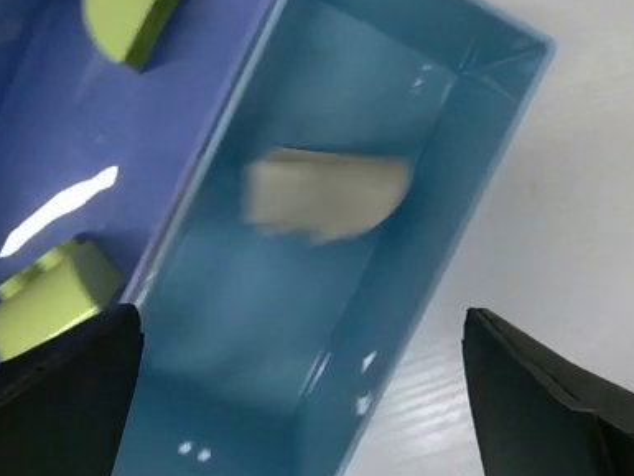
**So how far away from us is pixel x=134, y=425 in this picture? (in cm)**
Roughly 21.3 cm.

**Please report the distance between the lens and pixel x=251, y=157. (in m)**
Somewhere near 0.237 m.

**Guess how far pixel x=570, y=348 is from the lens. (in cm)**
That's 26.6 cm.

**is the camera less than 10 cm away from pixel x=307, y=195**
nope

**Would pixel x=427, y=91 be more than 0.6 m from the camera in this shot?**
nope

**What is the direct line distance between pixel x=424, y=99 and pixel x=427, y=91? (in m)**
That's roughly 0.003 m.

